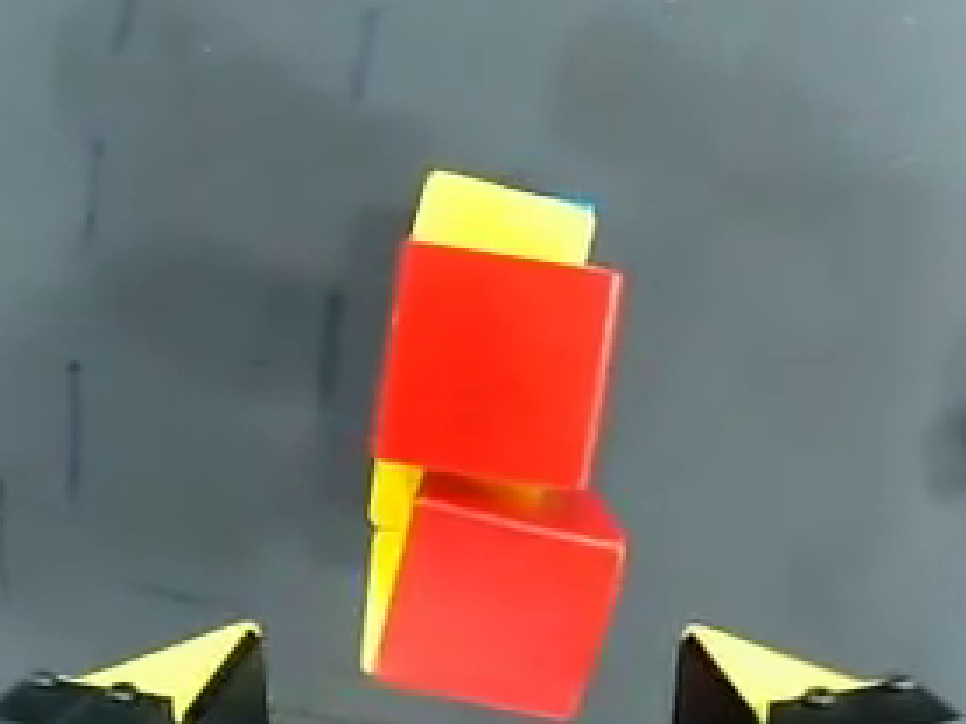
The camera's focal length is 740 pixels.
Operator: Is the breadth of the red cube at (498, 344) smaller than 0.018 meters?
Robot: No
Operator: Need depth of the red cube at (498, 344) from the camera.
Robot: Depth: 0.097 meters.
